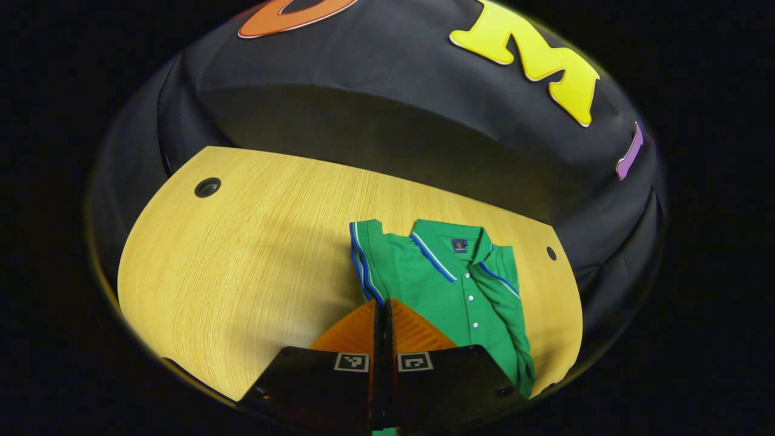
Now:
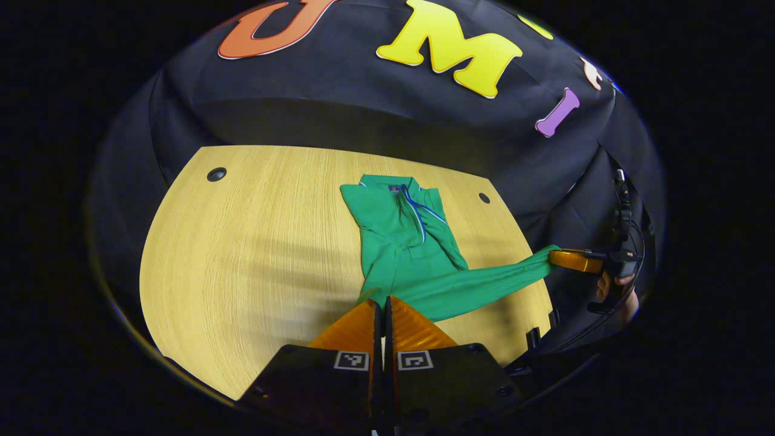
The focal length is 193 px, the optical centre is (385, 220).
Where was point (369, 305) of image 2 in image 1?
on the gripper
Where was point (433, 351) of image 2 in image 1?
on the gripper
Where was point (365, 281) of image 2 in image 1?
hidden
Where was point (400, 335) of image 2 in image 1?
on the gripper
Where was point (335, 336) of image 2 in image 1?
on the gripper
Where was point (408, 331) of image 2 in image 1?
on the gripper
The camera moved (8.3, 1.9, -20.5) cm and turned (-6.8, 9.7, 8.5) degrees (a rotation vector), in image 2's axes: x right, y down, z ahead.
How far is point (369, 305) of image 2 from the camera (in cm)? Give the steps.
Same point in image 1: it moves with the camera, so can't triangulate
Estimated depth ~ 13.2 cm
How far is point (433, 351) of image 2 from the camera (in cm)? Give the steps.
Same point in image 1: it moves with the camera, so can't triangulate
Estimated depth ~ 6.6 cm
